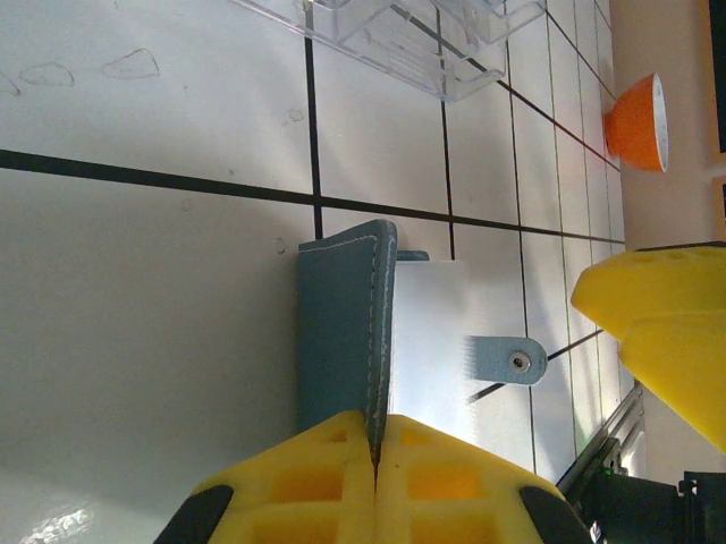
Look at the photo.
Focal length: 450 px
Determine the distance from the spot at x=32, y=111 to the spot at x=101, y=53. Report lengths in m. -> 0.024
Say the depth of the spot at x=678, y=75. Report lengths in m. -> 0.611
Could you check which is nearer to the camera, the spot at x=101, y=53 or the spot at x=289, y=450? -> spot at x=289, y=450
